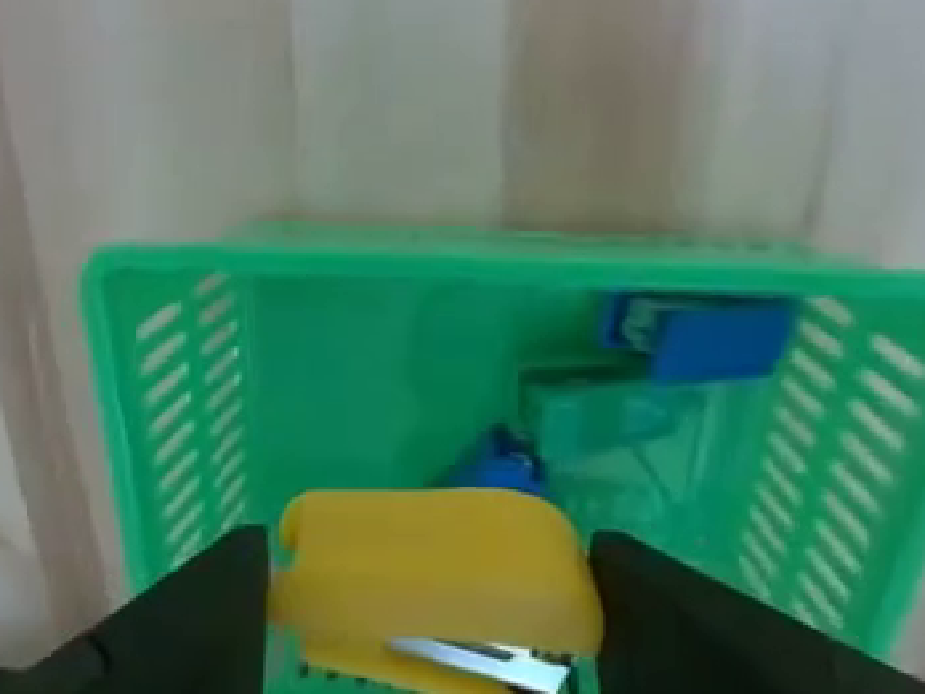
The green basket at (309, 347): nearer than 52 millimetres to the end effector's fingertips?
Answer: no
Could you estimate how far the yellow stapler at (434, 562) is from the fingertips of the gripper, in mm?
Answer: 18 millimetres
